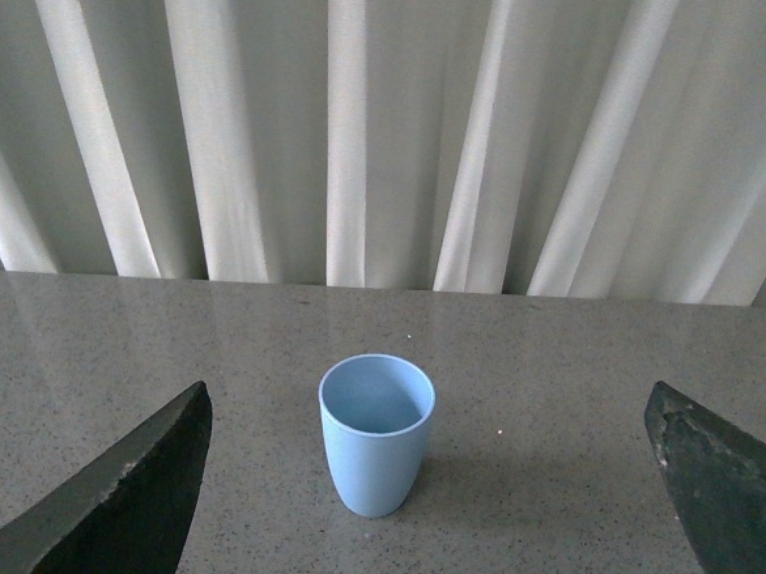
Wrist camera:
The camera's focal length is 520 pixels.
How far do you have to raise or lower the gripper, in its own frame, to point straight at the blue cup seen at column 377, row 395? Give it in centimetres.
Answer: The gripper's vertical error to the blue cup seen at column 377, row 395, expressed in its own frame, is 19.3 cm down.
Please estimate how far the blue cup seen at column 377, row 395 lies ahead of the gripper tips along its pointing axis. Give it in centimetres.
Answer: Along where the gripper points, the separation between its tips and the blue cup seen at column 377, row 395 is 22.2 cm.
